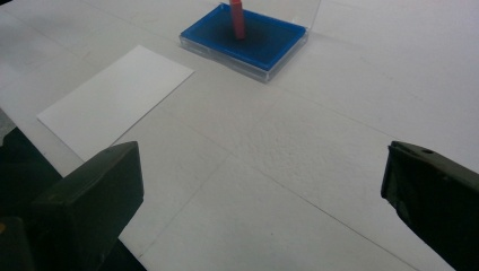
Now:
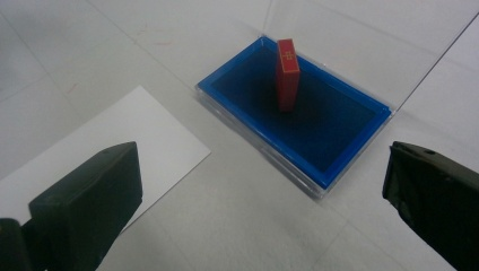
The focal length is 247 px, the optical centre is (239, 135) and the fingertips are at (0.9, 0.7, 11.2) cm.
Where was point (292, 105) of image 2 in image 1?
[244, 35]
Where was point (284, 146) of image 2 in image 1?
[241, 54]
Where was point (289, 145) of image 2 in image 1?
[244, 54]
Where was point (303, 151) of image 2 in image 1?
[253, 55]
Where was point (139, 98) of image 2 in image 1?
[139, 52]
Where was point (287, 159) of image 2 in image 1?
[244, 62]
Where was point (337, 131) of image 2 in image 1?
[274, 43]
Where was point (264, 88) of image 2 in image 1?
[226, 30]
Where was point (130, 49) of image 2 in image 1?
[127, 27]
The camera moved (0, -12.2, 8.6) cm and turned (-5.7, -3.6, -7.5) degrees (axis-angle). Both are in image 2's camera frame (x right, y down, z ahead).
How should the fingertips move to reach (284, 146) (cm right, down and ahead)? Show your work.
Match in image 1: (241, 54)
Lens distortion: small
Corrected for the turn = (241, 54) rotated by (5.7, 3.6, 7.5) degrees = (270, 28)
Parallax in y = 28 − 146 = -118 px
Pixels from centre = 28 − 135 = -107 px
Depth = (focal length × move down − pixels from centre × move ahead) ÷ parallax = (247 × (-12.2) − (-107) × 8.6) ÷ (-118) = (-3013.4 − (-920.2)) ÷ (-118) = -2093.2 ÷ (-118) = 17.7 cm
Right of the camera = (x − centre x) × depth ÷ focal length = (284 − 239) × 17.7 ÷ 247 = 3.2 cm
Down from the camera = (y − centre y) × depth ÷ focal length = (146 − 135) × 17.7 ÷ 247 = 0.8 cm
From the fingertips = (right, down, depth) − fingertips = (3.2, 0.8, 17.7) − (0.9, 0.7, 11.2) = (2.3, 0.1, 6.5) cm
Would closing now pinch that exact spot? no
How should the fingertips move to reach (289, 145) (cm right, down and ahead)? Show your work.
Match in image 1: (244, 54)
Lens distortion: small
Corrected for the turn = (244, 54) rotated by (5.7, 3.6, 7.5) degrees = (273, 28)
Parallax in y = 28 − 145 = -117 px
Pixels from centre = 28 − 135 = -107 px
Depth = (focal length × move down − pixels from centre × move ahead) ÷ parallax = (247 × (-12.2) − (-107) × 8.6) ÷ (-117) = (-3013.4 − (-920.2)) ÷ (-117) = -2093.2 ÷ (-117) = 17.9 cm
Right of the camera = (x − centre x) × depth ÷ focal length = (289 − 239) × 17.9 ÷ 247 = 3.6 cm
Down from the camera = (y − centre y) × depth ÷ focal length = (145 − 135) × 17.9 ÷ 247 = 0.7 cm
From the fingertips = (right, down, depth) − fingertips = (3.6, 0.7, 17.9) − (0.9, 0.7, 11.2) = (2.7, 0.0, 6.7) cm
Would closing now pinch that exact spot? no
